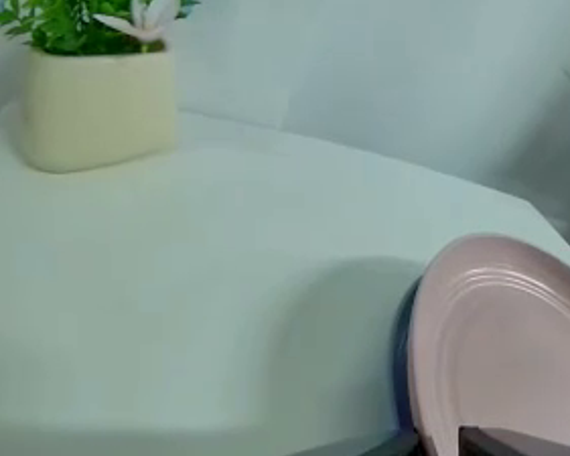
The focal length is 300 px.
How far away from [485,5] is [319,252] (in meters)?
0.56

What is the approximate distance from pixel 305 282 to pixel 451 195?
289 mm

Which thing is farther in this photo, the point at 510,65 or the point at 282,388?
the point at 510,65

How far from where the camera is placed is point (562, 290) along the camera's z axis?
6.13 inches

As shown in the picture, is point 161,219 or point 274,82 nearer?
point 161,219

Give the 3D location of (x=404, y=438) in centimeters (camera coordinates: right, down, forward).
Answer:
(3.3, 6.9, 8.1)

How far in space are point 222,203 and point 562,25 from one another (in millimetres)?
736

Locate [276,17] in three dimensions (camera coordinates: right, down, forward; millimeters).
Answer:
(-24, -206, 300)

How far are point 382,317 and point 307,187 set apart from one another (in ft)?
0.48

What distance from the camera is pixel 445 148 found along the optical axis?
622 millimetres

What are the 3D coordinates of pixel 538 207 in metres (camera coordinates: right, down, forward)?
(0.782, -0.099, 0.758)

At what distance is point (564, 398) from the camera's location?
0.11 m

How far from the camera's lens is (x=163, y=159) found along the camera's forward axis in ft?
0.90

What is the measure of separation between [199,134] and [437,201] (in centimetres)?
27.3

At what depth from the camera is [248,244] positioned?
0.22 m

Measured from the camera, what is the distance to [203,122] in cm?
34.4

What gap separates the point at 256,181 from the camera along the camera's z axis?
11.08 inches

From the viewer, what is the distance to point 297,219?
0.25 m

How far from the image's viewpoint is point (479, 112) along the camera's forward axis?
0.56m

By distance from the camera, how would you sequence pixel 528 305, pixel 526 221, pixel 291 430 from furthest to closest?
pixel 526 221, pixel 528 305, pixel 291 430

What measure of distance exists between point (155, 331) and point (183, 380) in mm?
30

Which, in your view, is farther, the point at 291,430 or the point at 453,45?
the point at 453,45

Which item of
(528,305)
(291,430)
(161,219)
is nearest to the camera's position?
(291,430)
